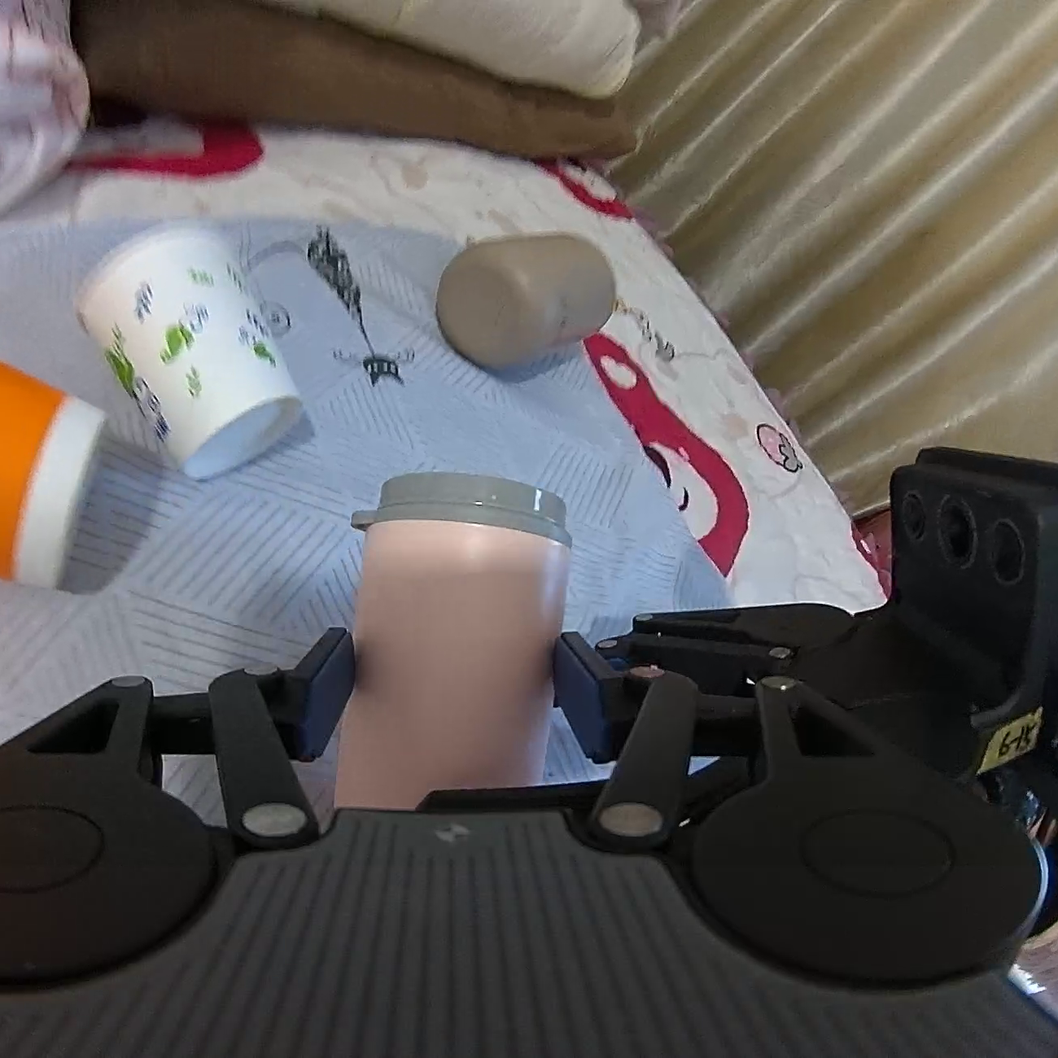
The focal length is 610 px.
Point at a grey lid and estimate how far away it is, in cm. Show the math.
Pixel: (469, 500)
Endpoints: (380, 498), (566, 513)
Span in the image = √((566 - 380)² + (513 - 498)²) = 187 px
Actual span ≈ 4.4 cm
Depth = focal length × actual span / span in the image = 610 × 4.4 / 187 = 14.4 cm
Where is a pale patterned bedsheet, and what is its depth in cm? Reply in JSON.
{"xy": [243, 586], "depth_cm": 21.3}
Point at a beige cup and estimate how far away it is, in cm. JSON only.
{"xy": [522, 299], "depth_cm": 30.4}
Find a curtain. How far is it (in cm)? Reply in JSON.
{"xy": [890, 205], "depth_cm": 65.4}
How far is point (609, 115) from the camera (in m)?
0.61
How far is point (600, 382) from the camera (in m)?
0.43
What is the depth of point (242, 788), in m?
0.07
